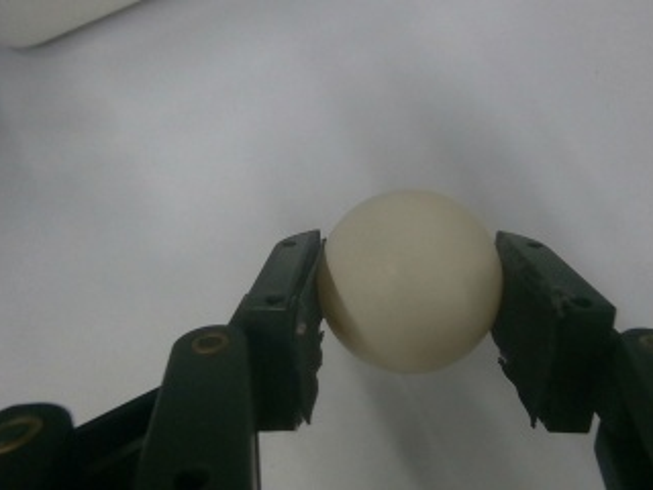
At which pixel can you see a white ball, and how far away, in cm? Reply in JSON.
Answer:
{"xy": [411, 282], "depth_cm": 7.2}

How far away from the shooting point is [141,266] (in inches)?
6.81

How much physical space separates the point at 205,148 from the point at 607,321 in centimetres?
15.9

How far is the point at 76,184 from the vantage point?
0.18 metres

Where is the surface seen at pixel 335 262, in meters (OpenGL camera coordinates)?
(0.002, -0.003, -0.078)

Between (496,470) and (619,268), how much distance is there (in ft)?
0.30

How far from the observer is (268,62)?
18.9 cm

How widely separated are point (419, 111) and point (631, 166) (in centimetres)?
9.3

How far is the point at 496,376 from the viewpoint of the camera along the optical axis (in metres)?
0.16

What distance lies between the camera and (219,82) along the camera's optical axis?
0.19m

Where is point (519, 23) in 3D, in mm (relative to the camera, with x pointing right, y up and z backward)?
(86, 99, -191)

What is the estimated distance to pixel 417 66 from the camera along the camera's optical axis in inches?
7.39

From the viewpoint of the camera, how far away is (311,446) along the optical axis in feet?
0.52

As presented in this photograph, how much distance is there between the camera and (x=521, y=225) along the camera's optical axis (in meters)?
0.17

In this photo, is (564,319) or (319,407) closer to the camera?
(564,319)

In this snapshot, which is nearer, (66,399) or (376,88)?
(66,399)

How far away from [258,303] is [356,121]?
0.13 meters
